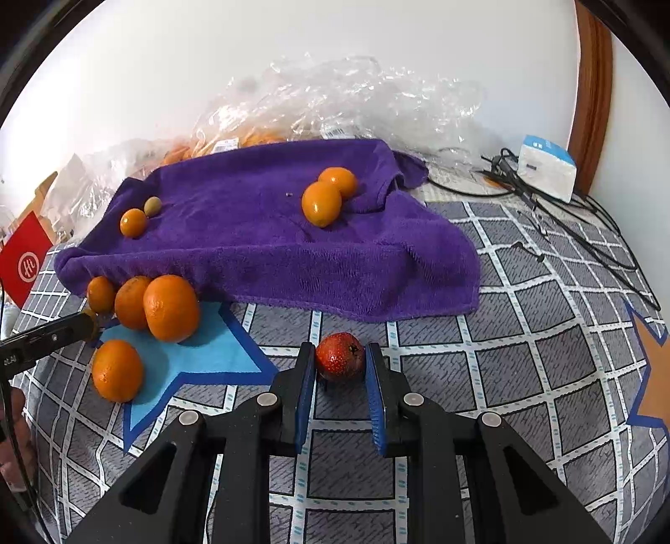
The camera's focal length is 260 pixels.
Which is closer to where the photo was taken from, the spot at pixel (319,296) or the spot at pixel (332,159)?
The spot at pixel (319,296).
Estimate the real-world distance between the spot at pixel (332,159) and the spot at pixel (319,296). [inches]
About 7.7 inches.
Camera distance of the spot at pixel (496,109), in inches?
Somewhere near 12.2 inches.
